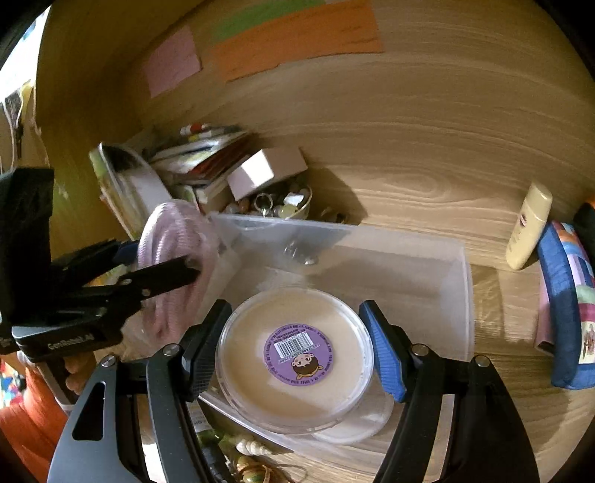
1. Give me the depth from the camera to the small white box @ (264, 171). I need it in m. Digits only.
0.231
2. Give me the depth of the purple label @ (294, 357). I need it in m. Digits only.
0.088
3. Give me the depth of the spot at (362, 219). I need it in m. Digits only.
0.298
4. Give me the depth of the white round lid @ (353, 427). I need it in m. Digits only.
0.108
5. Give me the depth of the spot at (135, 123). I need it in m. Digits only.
0.345
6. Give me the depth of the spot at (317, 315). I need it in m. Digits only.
0.101
